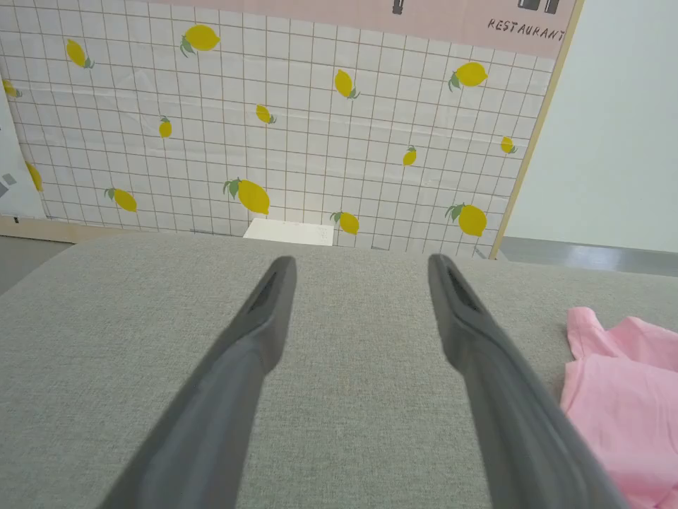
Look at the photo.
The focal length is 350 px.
ok so the spot at x=38, y=476 and the spot at x=621, y=406, which one is further away from the camera in this shot
A. the spot at x=621, y=406
B. the spot at x=38, y=476
A
The spot at x=15, y=391 and the spot at x=364, y=202: which of them is farther from the lens?
A. the spot at x=15, y=391
B. the spot at x=364, y=202
B
What's the distance from my viewpoint to the spot at x=667, y=126?
A. 143.8 cm
B. 93.7 cm
B
